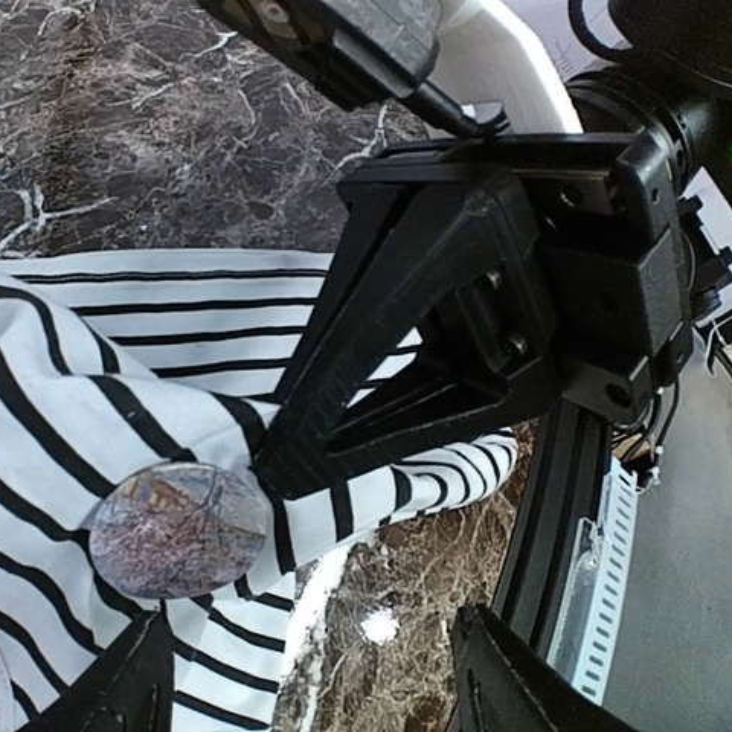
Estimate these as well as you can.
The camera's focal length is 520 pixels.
Operator: Which way is the fabric near (x=188, y=349), left or right of the gripper jaws? Reply in plain English.
Robot: To bring the tool in line with the fabric near (x=188, y=349), nudge it left.
Operator: Depth estimate for the fabric near (x=188, y=349), please. Reply in plain English.
Robot: In camera coordinates, the fabric near (x=188, y=349) has a depth of 25.8 cm.
